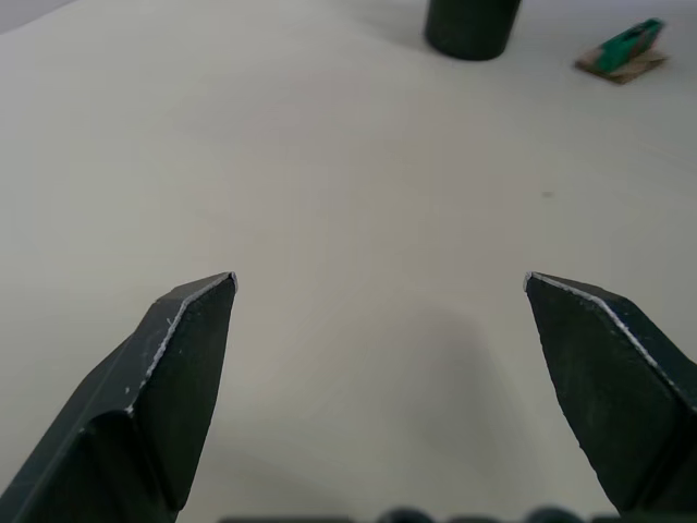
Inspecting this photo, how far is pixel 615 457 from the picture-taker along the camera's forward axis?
0.221ft

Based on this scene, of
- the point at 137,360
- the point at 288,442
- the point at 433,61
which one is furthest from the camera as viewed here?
the point at 433,61

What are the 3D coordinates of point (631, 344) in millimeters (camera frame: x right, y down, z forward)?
(45, 14, 64)

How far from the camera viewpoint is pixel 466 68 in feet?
0.686

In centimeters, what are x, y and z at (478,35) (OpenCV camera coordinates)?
(7.1, -11.7, 21.7)

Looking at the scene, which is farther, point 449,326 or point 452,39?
point 452,39

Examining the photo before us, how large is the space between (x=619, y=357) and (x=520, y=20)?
25.0 cm

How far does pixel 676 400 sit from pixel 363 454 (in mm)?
59

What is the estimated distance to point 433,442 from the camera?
0.091m

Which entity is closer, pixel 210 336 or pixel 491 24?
pixel 210 336

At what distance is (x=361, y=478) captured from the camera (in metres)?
0.087

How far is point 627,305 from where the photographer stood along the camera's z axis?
0.072 metres

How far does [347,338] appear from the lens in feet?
0.367

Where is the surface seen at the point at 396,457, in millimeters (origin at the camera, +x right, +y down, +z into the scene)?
(12, 44, 91)

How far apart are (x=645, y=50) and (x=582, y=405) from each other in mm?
242

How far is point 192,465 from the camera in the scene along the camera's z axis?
0.071 m

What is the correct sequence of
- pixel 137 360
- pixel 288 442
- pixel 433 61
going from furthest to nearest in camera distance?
pixel 433 61
pixel 288 442
pixel 137 360

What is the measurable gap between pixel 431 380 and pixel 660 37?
0.864ft

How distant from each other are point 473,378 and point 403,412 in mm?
19

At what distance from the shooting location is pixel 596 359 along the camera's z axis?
72mm

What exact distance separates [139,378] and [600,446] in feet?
0.249

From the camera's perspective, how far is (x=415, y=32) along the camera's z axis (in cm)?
23.3

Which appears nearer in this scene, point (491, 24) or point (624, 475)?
point (624, 475)
